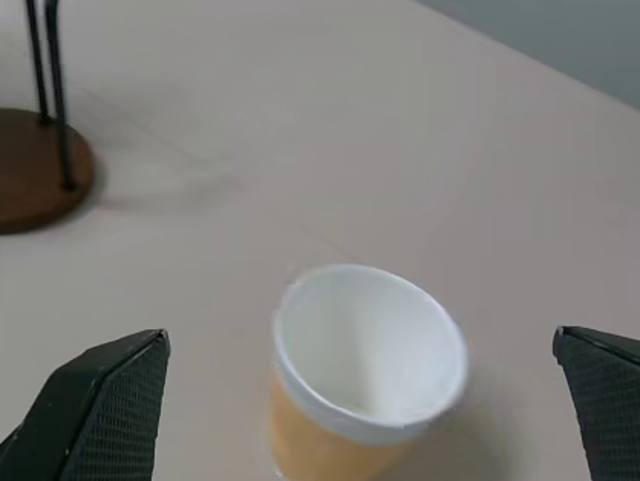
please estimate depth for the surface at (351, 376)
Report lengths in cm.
28 cm.
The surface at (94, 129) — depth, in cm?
40 cm.
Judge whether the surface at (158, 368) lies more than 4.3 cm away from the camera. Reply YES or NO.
YES.
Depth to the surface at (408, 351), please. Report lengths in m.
0.25 m.
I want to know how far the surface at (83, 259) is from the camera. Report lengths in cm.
32 cm.
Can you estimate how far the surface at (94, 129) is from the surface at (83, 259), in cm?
11 cm.
